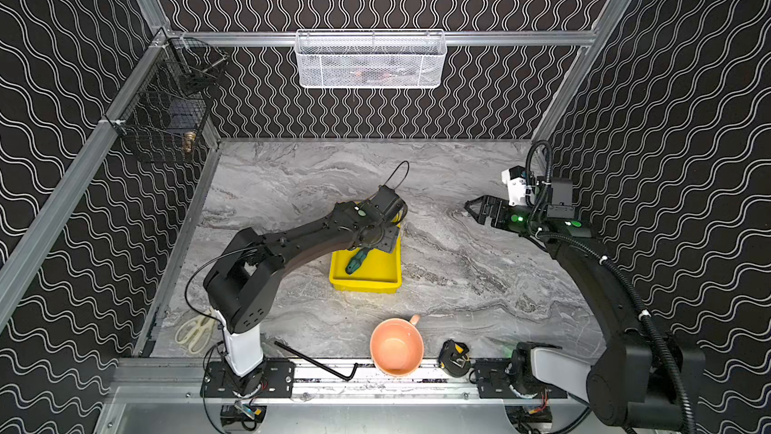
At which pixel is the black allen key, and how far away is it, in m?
(348, 378), 0.763 m
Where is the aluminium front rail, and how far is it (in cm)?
(590, 383), 46.7 cm
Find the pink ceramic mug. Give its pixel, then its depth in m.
(396, 345), 0.802 m
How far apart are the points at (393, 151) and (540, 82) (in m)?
0.517
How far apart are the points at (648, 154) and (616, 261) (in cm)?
29.2
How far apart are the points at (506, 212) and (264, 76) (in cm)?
81.4
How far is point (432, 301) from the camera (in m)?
0.874
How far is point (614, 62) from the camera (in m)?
0.900
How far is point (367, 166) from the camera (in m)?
1.163
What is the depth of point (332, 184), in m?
1.103
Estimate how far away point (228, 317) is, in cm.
47.4
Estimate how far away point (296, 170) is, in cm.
114.5
